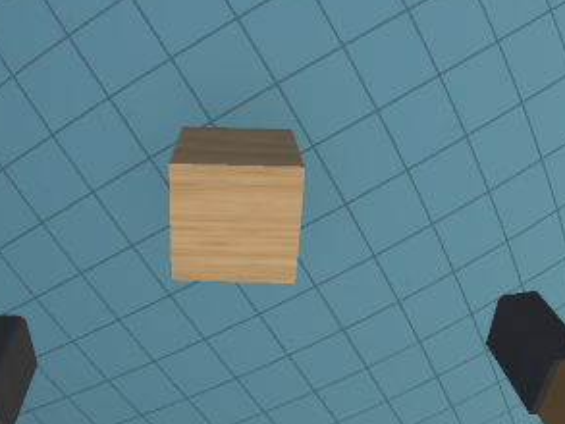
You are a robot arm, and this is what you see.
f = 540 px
Is the cube near (x=236, y=205) farther from the camera than the spot at (x=492, y=54), or is it the other way around? My answer is the spot at (x=492, y=54).
Give me the range from the camera to the spot at (x=548, y=232). Report lengths in inches. Roughly 9.4 inches from the viewpoint.
distance camera the spot at (x=18, y=166)
Report lengths in inches. It's 8.0 inches away.
Ranking the spot at (x=384, y=58) and the spot at (x=484, y=367) by distance from the camera, which comes out farther? Looks like the spot at (x=484, y=367).
